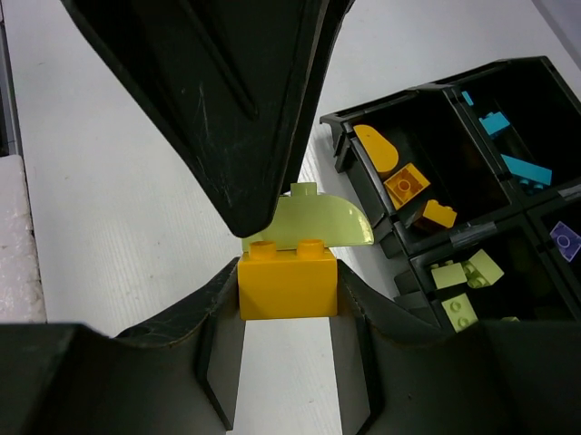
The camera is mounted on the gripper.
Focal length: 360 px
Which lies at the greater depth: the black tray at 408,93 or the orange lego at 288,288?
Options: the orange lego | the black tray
the black tray
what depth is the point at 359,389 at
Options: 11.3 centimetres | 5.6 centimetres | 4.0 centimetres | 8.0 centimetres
8.0 centimetres
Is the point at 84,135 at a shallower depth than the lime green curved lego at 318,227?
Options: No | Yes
No
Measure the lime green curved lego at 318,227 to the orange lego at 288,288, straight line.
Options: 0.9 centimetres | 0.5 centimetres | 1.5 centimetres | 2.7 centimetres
2.7 centimetres
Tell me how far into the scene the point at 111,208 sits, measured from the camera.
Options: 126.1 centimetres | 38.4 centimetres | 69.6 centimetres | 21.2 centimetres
38.4 centimetres
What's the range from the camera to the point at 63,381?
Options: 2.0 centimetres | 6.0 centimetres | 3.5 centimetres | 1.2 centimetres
3.5 centimetres
